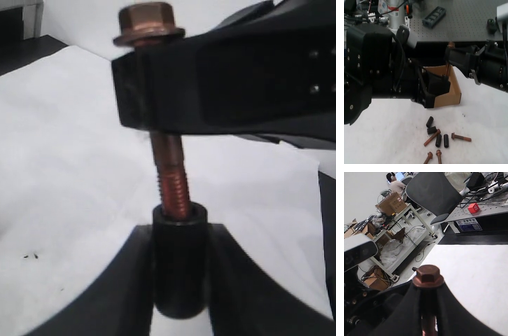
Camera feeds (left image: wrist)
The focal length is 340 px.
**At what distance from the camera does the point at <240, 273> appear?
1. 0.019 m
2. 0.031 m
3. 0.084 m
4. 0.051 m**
3

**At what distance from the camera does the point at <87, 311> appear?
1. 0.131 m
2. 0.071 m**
2

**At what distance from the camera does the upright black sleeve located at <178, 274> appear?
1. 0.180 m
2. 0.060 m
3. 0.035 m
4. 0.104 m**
4

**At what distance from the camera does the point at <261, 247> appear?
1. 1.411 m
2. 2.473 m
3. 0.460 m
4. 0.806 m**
3

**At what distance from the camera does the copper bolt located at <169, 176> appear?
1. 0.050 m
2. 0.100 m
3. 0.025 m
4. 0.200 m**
2

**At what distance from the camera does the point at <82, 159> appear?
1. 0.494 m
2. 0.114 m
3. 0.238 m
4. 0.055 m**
1

